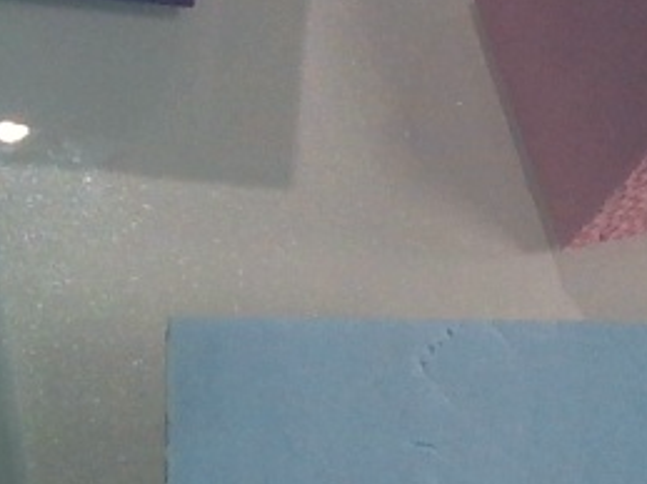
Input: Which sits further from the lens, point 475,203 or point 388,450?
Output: point 475,203
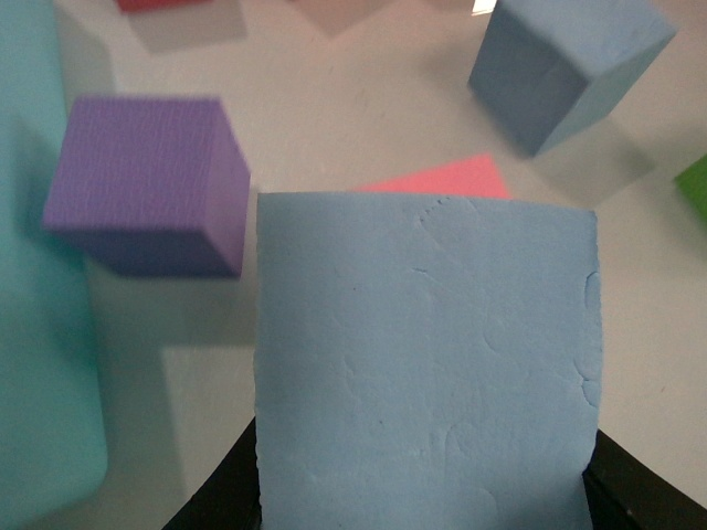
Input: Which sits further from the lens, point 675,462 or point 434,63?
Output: point 434,63
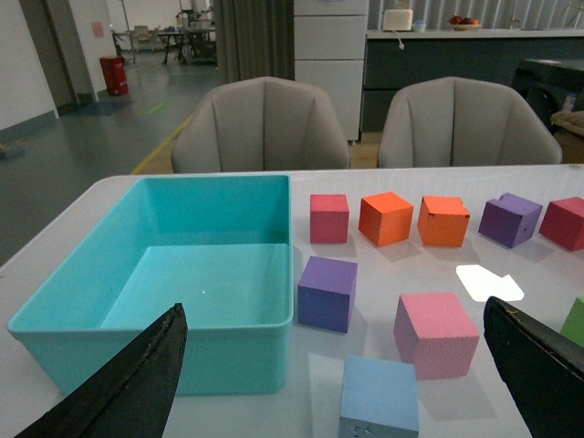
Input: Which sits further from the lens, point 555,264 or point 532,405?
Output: point 555,264
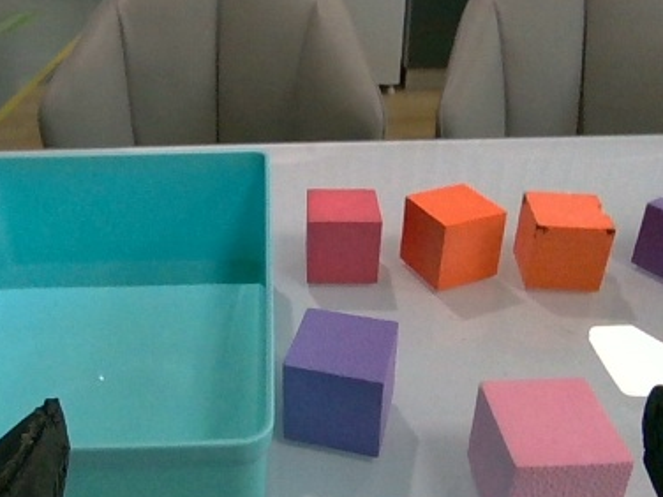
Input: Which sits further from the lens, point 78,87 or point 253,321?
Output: point 78,87
